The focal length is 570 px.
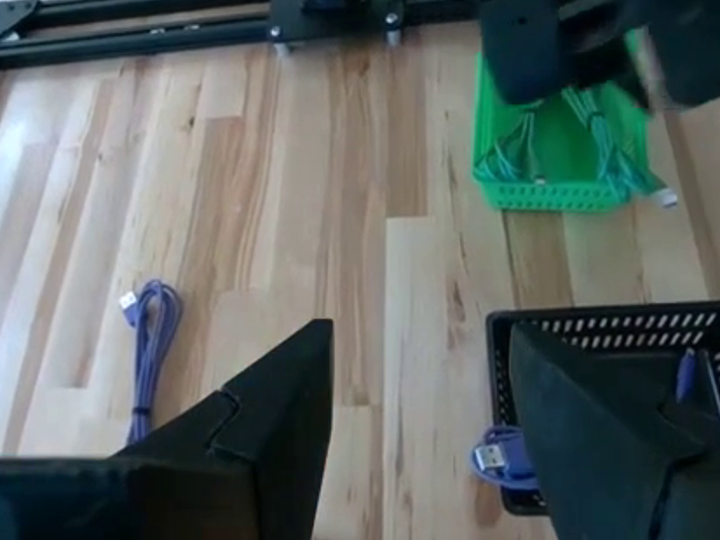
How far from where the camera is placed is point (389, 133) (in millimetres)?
488

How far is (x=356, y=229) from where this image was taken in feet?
1.479

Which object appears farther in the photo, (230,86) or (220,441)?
(230,86)

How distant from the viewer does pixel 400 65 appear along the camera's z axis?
0.521m

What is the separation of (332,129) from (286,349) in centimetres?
43.1

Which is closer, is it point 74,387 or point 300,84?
point 74,387

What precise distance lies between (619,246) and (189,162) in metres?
0.368

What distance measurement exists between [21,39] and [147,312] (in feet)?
1.244

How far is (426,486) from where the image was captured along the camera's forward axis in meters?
0.360

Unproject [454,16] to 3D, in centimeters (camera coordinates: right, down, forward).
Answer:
(9.0, -24.3, 53.1)

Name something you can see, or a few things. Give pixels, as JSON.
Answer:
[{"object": "black basket", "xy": [649, 378]}]

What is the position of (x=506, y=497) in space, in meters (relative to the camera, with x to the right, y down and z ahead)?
(0.077, 0.120, 0.296)

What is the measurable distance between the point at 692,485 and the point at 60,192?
0.566 m

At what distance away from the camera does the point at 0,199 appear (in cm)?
52.8

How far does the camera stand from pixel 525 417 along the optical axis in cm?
9.6

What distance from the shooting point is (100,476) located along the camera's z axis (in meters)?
0.035

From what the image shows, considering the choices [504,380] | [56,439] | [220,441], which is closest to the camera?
[220,441]

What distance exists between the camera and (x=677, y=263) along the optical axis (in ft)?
1.284
